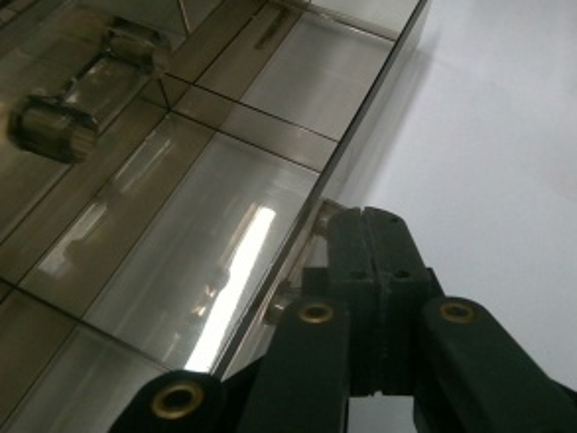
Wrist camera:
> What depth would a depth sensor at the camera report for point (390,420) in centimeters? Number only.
9.6
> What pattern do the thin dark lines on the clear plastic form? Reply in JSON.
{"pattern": "grid"}
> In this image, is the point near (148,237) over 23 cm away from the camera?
no
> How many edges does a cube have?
A cube has 12 edges.
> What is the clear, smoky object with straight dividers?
A transparent plastic organizer
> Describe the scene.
A black gripper with its jaws closed reaches in from the bottom of the view, beside a clear, smoky plastic container with straight dividers. The container sits on a plain white surface, and a bright streak of light reflects inside it.
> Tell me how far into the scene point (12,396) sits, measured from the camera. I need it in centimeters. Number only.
10.6
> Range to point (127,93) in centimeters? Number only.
9.3
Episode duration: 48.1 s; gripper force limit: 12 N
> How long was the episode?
48.1 s
